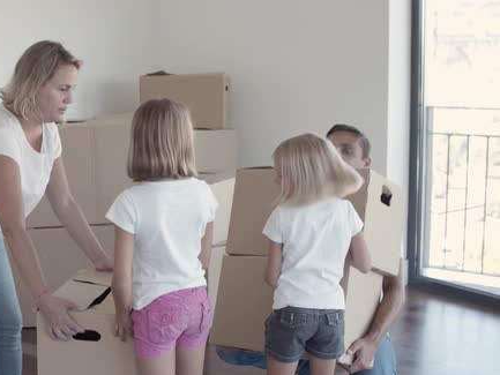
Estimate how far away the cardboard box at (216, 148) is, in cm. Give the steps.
Opposite edges: (216, 129), (216, 173)
True span ≈ 21.7 cm
Span in pixels = 173 - 129 = 44 px
Focal length ≈ 790 px
Distance = focal length · true span / span in pixels = 790 · 21.7 / 44 = 389.6 cm
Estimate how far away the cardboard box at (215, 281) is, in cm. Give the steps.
Opposite edges: (225, 246), (213, 310)
True span ≈ 24.2 cm
Span in pixels = √((225 - 213)² + (310 - 246)²) = 65 px
Distance = focal length · true span / span in pixels = 790 · 24.2 / 65 = 294.1 cm
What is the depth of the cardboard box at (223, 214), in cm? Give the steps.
Opposite edges: (216, 172), (222, 245)
True span ≈ 26.3 cm
Span in pixels = √((222 - 216)² + (245 - 172)²) = 73 px
Distance = focal length · true span / span in pixels = 790 · 26.3 / 73 = 284.6 cm
